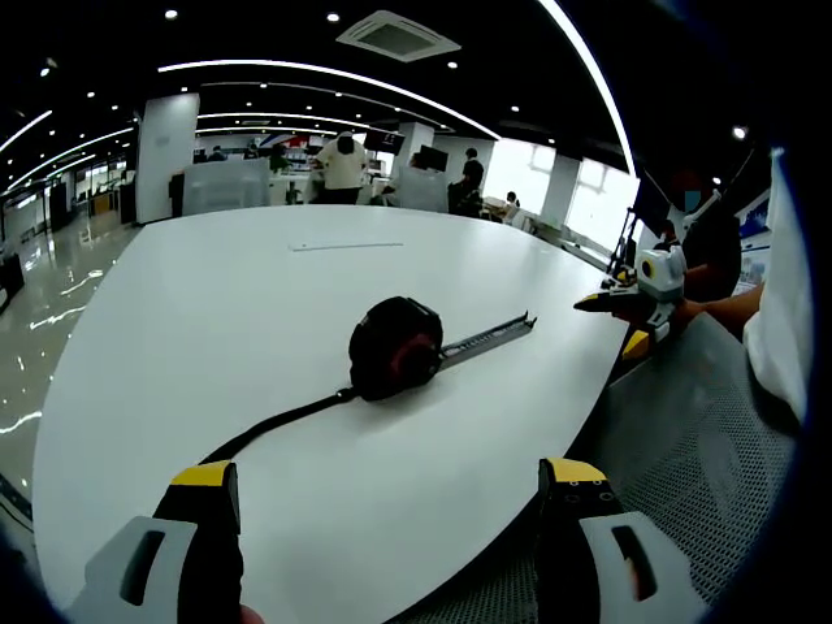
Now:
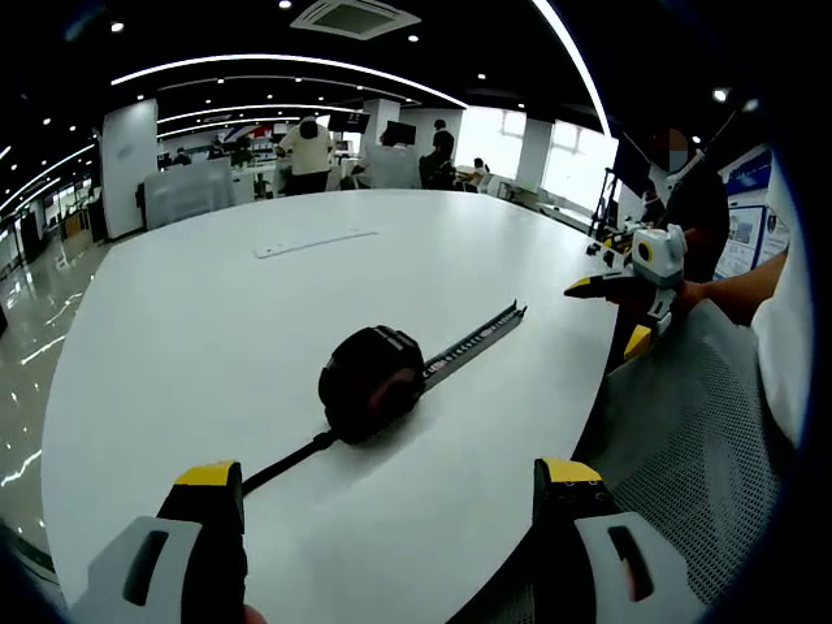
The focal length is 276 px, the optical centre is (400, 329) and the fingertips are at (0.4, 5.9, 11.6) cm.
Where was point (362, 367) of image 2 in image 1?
[390, 327]
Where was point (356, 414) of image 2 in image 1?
[378, 372]
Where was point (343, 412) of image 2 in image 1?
[367, 369]
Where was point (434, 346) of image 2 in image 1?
[450, 338]
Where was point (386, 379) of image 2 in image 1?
[411, 339]
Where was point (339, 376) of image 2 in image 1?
[369, 334]
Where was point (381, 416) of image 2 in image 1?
[400, 380]
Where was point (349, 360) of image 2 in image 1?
[379, 320]
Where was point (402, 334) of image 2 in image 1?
[427, 308]
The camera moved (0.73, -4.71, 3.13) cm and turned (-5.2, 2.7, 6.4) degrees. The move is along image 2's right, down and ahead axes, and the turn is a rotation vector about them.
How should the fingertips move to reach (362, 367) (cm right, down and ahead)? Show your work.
In image 1: (390, 327)
Lens distortion: small
Corrected for the turn = (390, 327) rotated by (5.2, -2.7, -6.4) degrees = (375, 304)
Shift in y = 304 − 367 = -63 px
Pixels from centre = 304 − 329 = -25 px
Depth = (focal length × move down − pixels from centre × move ahead) / shift = (276 × (-4.71) − (-25) × 3.13) / (-63) = (-1299.96 − (-78.25)) / (-63) = -1221.71 / (-63) = 19.4 cm
Right of the camera = (x − centre x) × depth / focal length = (362 − 400) × 19.4 / 276 = -2.7 cm
Down from the camera = (y − centre y) × depth / focal length = (367 − 329) × 19.4 / 276 = 2.7 cm
Offset = (right, down, depth) − fingertips = (-2.7, 2.7, 19.4) − (0.4, 5.9, 11.6) = (-3.1, -3.2, 7.8) cm
Between the fingers? no
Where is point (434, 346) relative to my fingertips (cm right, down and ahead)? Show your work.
In image 1: (450, 338)
Lens distortion: small
Corrected for the turn = (450, 338) rotated by (5.2, -2.7, -6.4) degrees = (436, 308)
Shift in y = 308 − 346 = -38 px
Pixels from centre = 308 − 329 = -21 px
Depth = (focal length × move down − pixels from centre × move ahead) / shift = (276 × (-4.71) − (-21) × 3.13) / (-38) = (-1299.96 − (-65.73)) / (-38) = -1234.23 / (-38) = 32.5 cm
Right of the camera = (x − centre x) × depth / focal length = (434 − 400) × 32.5 / 276 = 4.0 cm
Down from the camera = (y − centre y) × depth / focal length = (346 − 329) × 32.5 / 276 = 2.0 cm
Offset = (right, down, depth) − fingertips = (4.0, 2.0, 32.5) − (0.4, 5.9, 11.6) = (3.6, -3.9, 20.9) cm
Between the fingers? no
